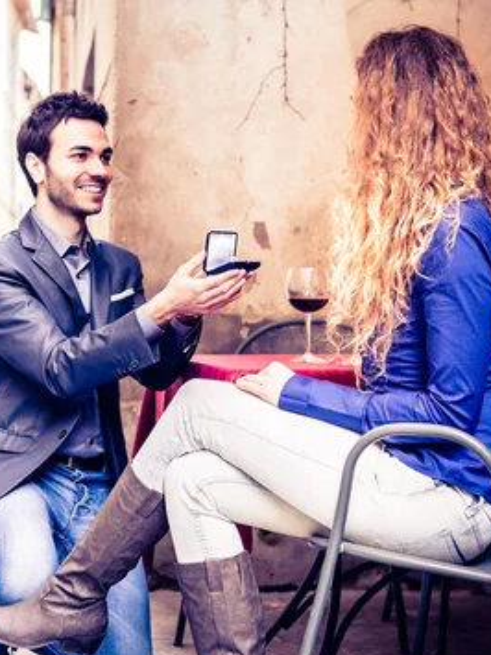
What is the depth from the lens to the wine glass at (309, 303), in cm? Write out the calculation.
Edge pixels: (307, 266), (307, 362)
Real size parallel to the image plane: about 24.6 cm
Size in the image = 362 - 266 = 96 px
Focal length: about 1360 px
Distance from the camera = focal length * real size / size in the image = 1360 * 24.6 / 96 = 348.5 cm
